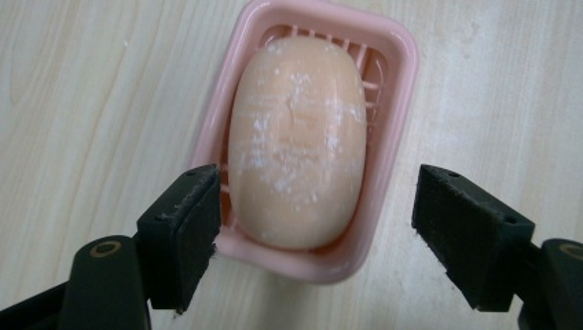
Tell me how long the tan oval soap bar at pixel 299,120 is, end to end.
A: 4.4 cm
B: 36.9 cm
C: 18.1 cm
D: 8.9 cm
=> D
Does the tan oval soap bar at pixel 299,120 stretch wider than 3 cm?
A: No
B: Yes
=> B
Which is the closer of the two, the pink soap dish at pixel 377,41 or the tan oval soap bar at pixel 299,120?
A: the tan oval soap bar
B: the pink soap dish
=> A
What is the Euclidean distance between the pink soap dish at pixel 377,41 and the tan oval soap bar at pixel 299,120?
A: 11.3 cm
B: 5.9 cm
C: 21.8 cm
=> B
